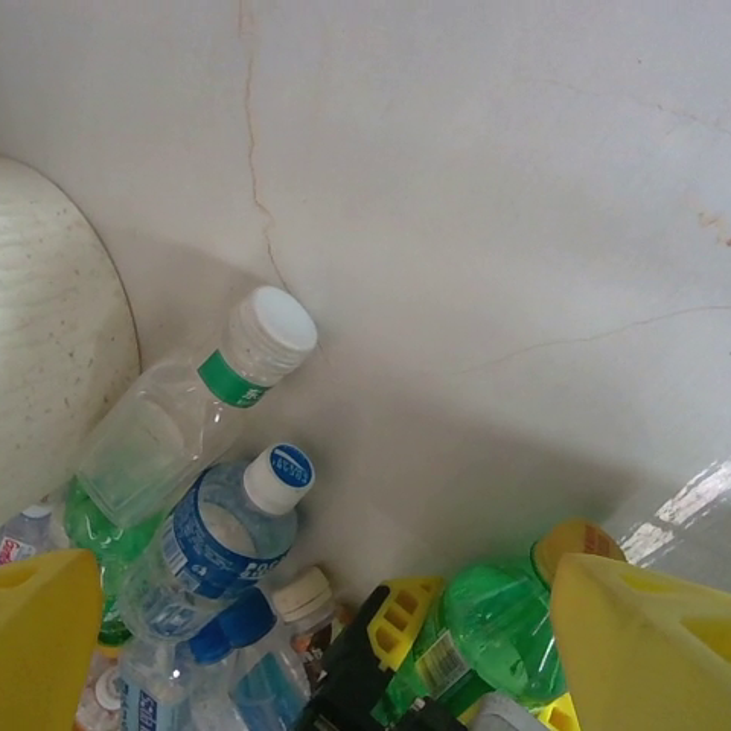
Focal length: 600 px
Figure out the three-component gripper-frame offset to the green bottle located at column 485, row 638. Report lengths in centimeters. Reply in plain English.
Move 6.6 cm to the right, 13.6 cm down and 9.9 cm forward.
What's the distance from the claw tips to the yellow cap located at column 573, row 536 in centimeters? Reply in plain English.
roughly 17.4 cm
Sideways distance, fingertips to the blue label located at column 293, row 468 in centimeters? Reply in plain English.
Looks like 1.6 cm to the left.
How far is it, along the gripper's heading, from the fingertips to the blue label located at column 293, row 468 in centimeters? Reply in plain English.
It's 17.3 cm.
